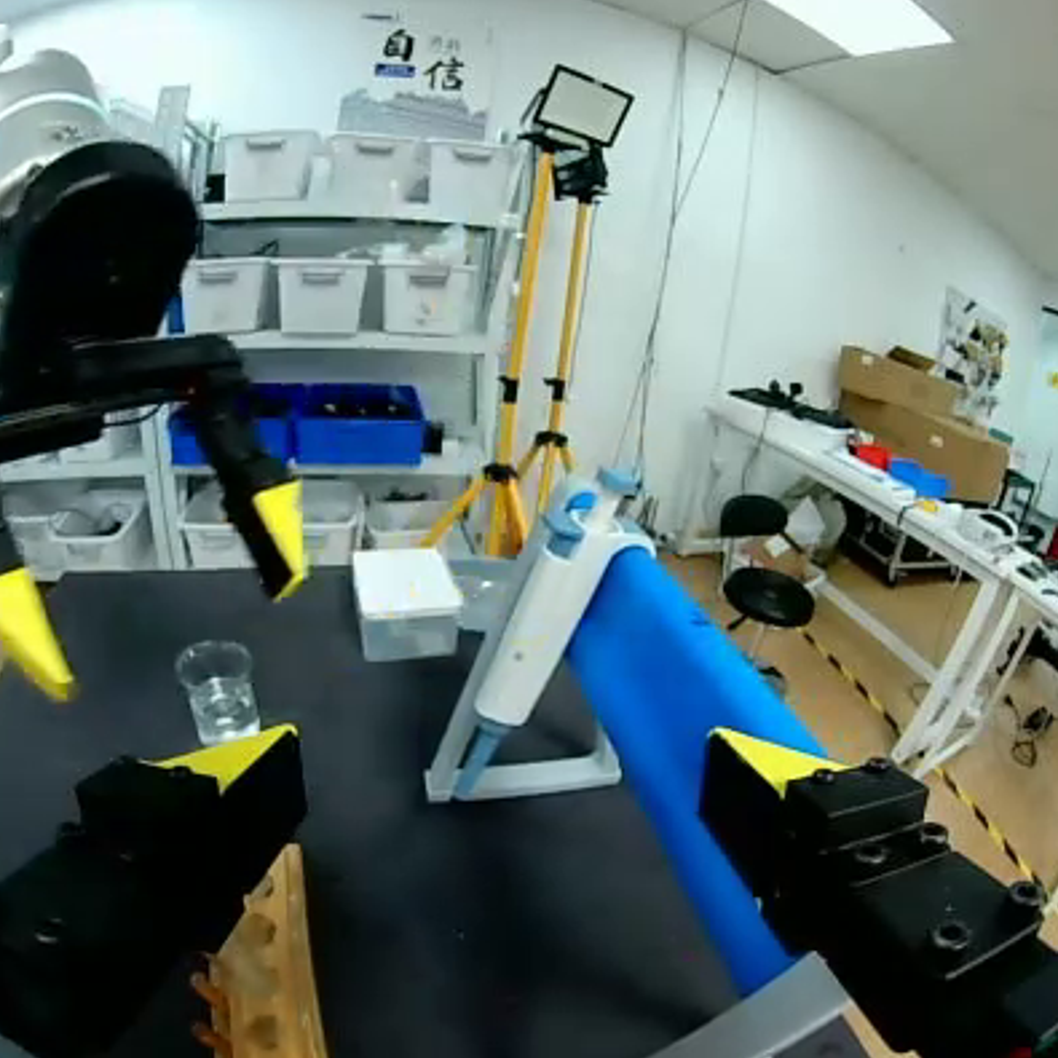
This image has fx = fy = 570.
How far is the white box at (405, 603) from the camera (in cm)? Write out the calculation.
True size: about 10.2 cm
Opposite edges: (361, 608), (460, 599)
Size in pixels = sqrt((460 - 361)^2 + (608 - 599)^2) = 99 px
Distance = focal length * true size / size in pixels = 570 * 10.2 / 99 = 58.7 cm
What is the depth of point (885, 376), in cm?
250.2
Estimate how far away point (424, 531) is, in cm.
205.1
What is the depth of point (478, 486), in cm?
187.2
